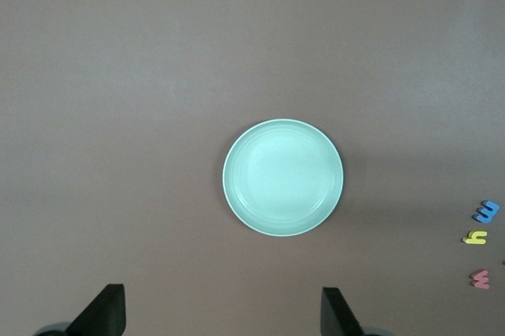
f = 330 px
### what's the side-to-side gap from the fingers to the green plate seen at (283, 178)
a) 7.5 cm to the right b) 7.5 cm to the left
a)

### I'd like to know the vertical offset, gripper frame, from my fingers' line to the green plate.
a) 2.4 cm down b) 2.4 cm up
b)

